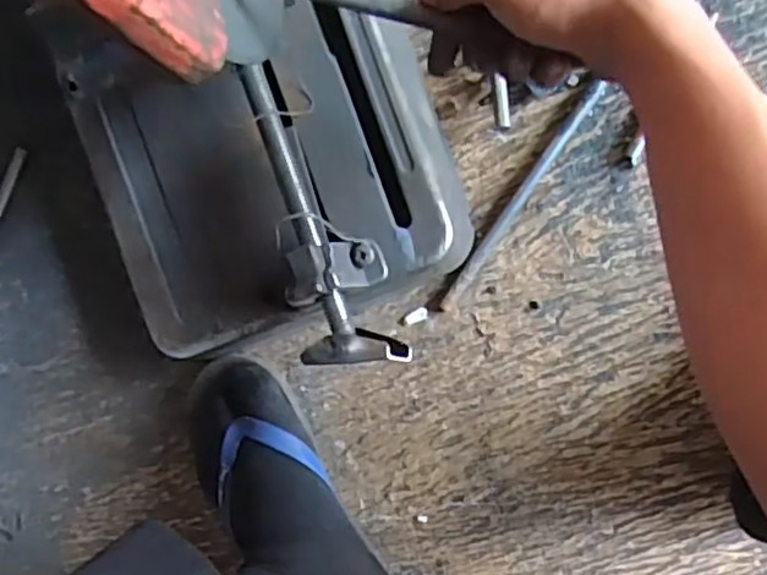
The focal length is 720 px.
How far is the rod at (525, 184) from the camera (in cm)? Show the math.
Endpoints: (603, 79), (441, 311)
Actual size ≈ 22.5 cm
Size in the image = sqrt((603 - 441)^2 + (311 - 79)^2) = 283 px
Depth = focal length * actual size / size in the image = 720 * 22.5 / 283 = 57.2 cm
